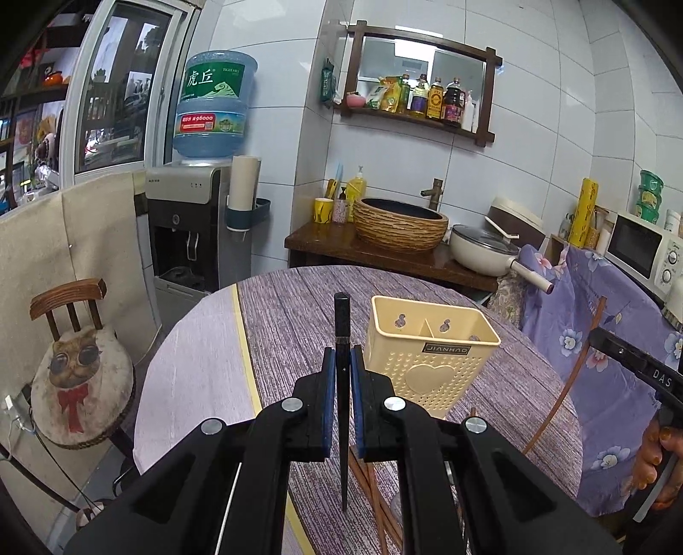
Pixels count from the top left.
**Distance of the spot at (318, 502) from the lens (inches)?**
Its depth is about 7.9 in.

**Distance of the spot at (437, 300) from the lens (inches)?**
Its depth is about 25.0 in.

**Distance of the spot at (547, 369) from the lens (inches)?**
Its depth is about 16.6 in.

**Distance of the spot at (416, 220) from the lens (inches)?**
Its depth is about 32.6 in.

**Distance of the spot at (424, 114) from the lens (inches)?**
Its depth is about 36.9 in.

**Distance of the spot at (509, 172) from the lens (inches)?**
Its depth is about 40.2 in.

